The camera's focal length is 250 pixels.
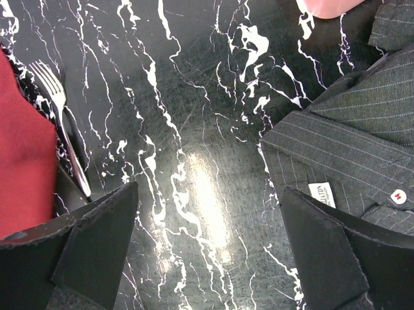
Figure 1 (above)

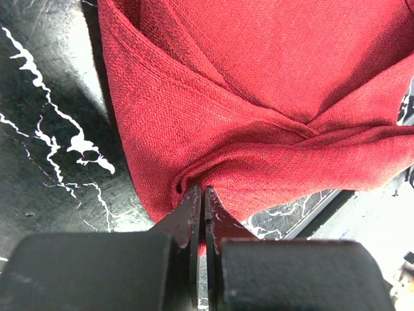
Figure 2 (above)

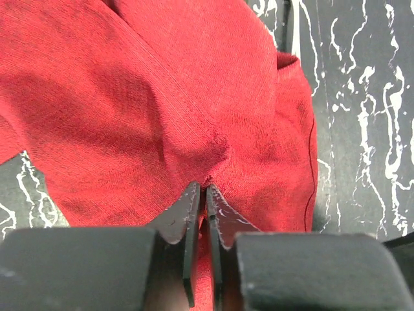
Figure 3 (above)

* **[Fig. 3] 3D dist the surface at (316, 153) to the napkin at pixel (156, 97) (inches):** 6
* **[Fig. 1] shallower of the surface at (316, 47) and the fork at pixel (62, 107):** surface at (316, 47)
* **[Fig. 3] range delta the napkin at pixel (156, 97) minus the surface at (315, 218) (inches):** -4
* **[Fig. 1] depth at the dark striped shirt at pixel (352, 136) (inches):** 8
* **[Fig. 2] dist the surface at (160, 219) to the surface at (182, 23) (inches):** 3
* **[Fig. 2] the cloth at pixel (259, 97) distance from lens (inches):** 6
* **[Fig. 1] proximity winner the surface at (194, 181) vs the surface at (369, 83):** surface at (369, 83)
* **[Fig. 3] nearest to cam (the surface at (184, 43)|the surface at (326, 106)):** surface at (184, 43)
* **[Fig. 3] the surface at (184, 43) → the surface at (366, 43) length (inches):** 8
